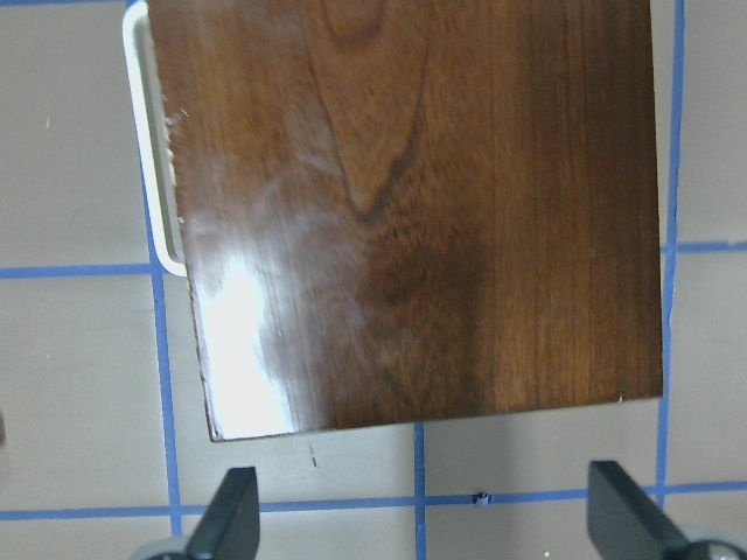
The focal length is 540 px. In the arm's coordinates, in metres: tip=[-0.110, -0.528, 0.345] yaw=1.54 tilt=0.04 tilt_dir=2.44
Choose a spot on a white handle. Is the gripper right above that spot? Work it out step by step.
White handle: pixel (135, 29)
Where the gripper would land: (394, 363)
Offset right in the picture ≈ -0.152 m
Offset up in the picture ≈ 0.201 m
Picture right, in the arm's axes = (cos(yaw), sin(yaw)) = (cos(1.54), sin(1.54)) = (0.031, 1.000)
Picture up, in the arm's axes = (-sin(yaw), cos(yaw)) = (-1.000, 0.031)
Move = offset right · picture right + offset up · picture up = -0.152 · (0.031, 1.000) + 0.201 · (-1.000, 0.031) = (-0.206, -0.146) m
Goal = tip + move = (-0.110, -0.528) + (-0.206, -0.146) = (-0.316, -0.674) m
Length of the move = √((-0.206)² + (-0.146)²) = 0.252 m
Lined up (within 0.02 m)? 0.252 ≥ 0.02, so no
